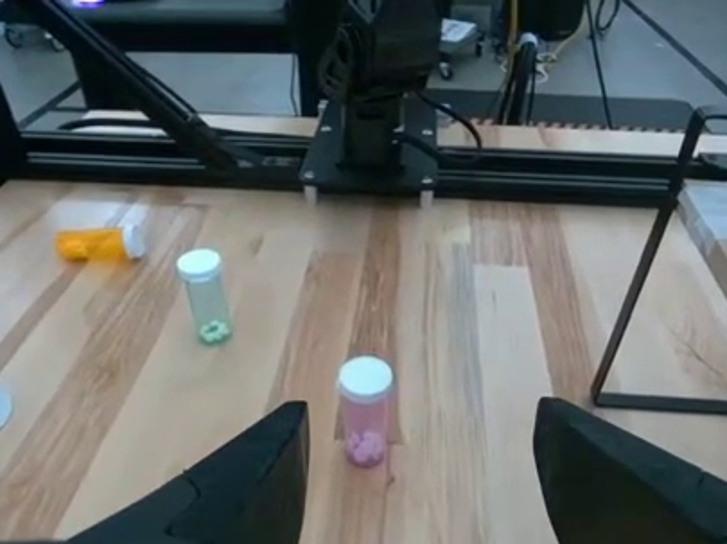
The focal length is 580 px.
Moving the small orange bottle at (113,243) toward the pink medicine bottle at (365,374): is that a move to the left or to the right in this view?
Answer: right
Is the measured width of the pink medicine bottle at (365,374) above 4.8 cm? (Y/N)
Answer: N
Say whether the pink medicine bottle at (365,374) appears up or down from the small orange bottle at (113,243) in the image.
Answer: down
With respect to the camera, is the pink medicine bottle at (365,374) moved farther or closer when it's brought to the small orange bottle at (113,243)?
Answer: farther
